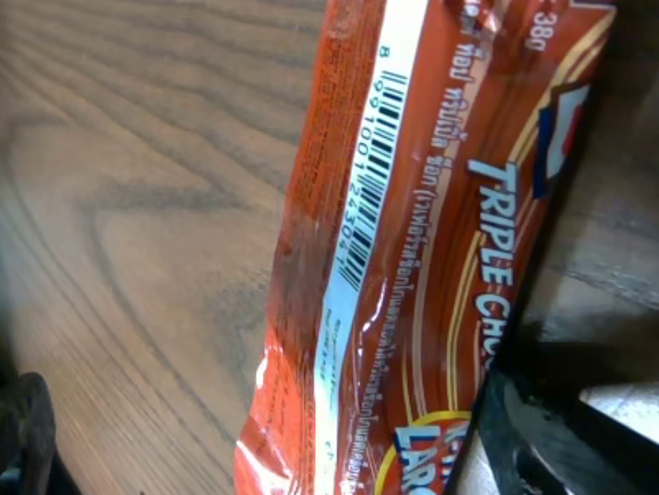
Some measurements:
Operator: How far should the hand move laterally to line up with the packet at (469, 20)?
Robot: Just about 26 mm to the right.
